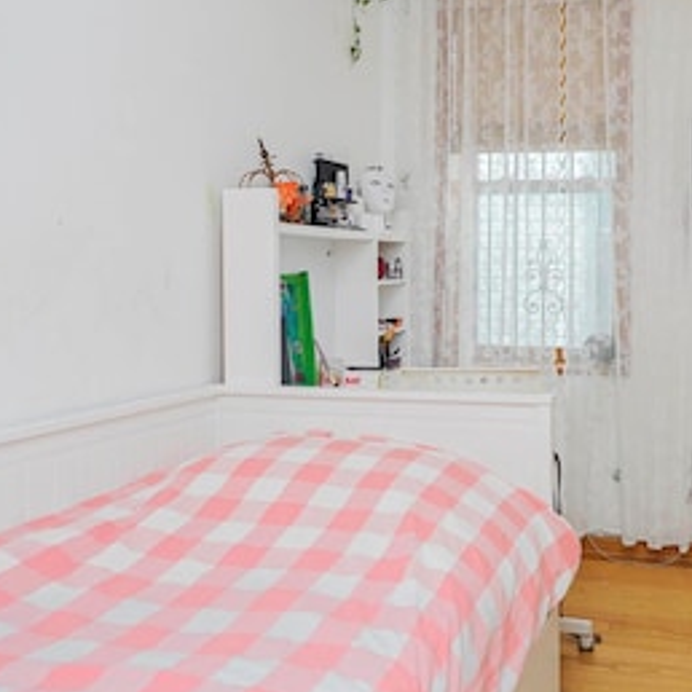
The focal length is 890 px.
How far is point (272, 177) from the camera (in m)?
2.816
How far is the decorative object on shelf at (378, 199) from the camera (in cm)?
341.6
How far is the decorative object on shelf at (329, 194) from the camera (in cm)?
312.9
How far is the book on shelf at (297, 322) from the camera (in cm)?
278.5
